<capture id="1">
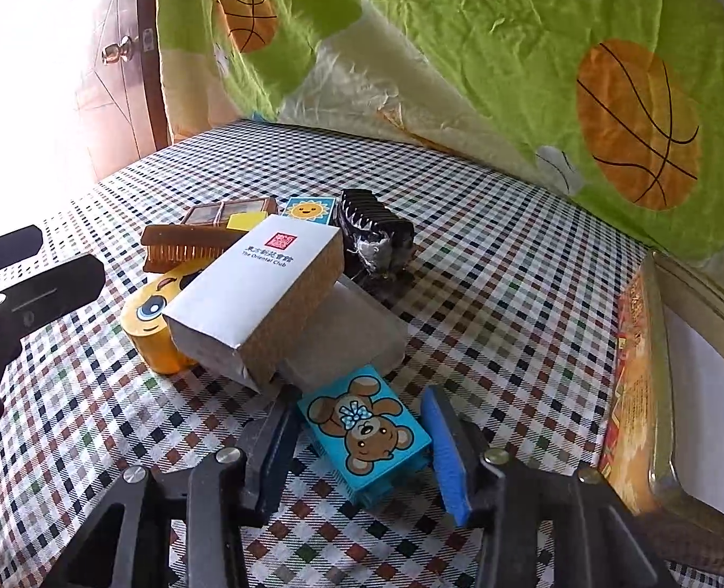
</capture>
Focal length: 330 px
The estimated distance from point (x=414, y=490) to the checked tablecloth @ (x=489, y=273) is 0.153 metres.
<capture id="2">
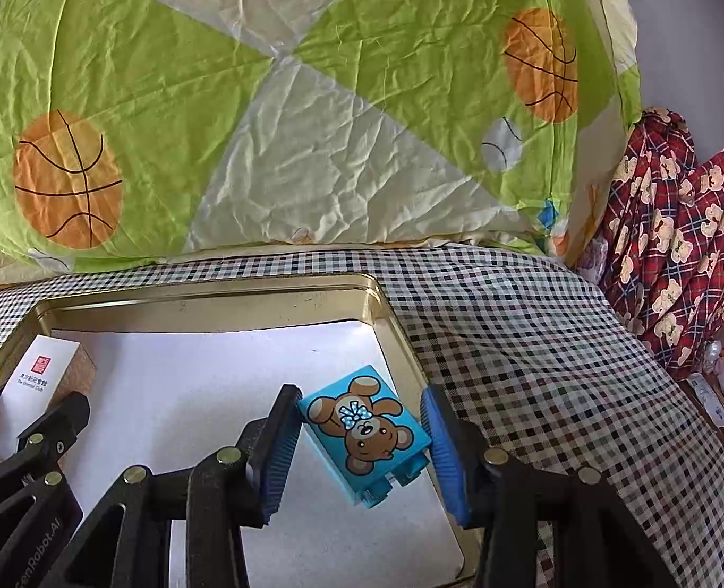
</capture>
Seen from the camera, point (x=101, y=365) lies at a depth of 0.182 metres.
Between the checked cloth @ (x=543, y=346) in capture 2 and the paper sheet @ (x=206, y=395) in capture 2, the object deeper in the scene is the checked cloth.
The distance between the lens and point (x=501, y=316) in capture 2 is 0.282 metres.
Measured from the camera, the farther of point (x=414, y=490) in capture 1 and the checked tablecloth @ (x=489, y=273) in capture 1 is the checked tablecloth @ (x=489, y=273) in capture 1.
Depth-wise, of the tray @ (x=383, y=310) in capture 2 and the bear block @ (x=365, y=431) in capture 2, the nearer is the bear block.
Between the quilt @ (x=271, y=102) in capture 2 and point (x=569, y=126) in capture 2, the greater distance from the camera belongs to point (x=569, y=126) in capture 2.
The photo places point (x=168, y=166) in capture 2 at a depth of 0.251 metres.
